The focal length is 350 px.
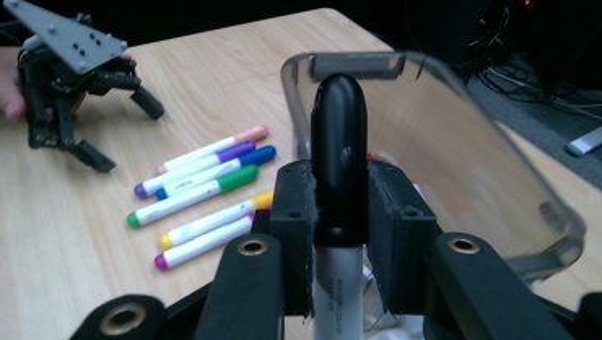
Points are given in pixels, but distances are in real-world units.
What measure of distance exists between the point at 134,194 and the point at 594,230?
1.625 feet

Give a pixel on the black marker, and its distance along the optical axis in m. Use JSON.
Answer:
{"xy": [339, 155], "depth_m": 0.098}

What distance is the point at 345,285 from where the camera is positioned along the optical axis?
0.096 meters

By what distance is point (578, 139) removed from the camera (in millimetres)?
1467

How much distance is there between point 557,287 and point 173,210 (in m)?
0.374

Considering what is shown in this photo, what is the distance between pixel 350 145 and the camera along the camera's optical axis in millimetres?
99

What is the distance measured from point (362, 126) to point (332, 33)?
57.5 centimetres

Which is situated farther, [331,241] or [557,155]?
[557,155]

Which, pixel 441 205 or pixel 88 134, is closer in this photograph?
pixel 441 205

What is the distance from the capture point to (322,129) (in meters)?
0.102

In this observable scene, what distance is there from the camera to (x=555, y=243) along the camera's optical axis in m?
0.217

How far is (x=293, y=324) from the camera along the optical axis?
290 mm

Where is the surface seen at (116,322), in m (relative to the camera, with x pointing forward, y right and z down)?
(0.057, -0.029, 0.024)

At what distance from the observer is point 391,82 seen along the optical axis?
0.364 metres

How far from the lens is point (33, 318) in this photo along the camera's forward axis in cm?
27.6

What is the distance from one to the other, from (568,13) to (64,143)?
1.951 meters

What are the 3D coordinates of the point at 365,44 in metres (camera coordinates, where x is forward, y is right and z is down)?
(0.610, 0.112, -0.219)

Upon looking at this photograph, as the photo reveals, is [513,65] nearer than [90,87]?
No
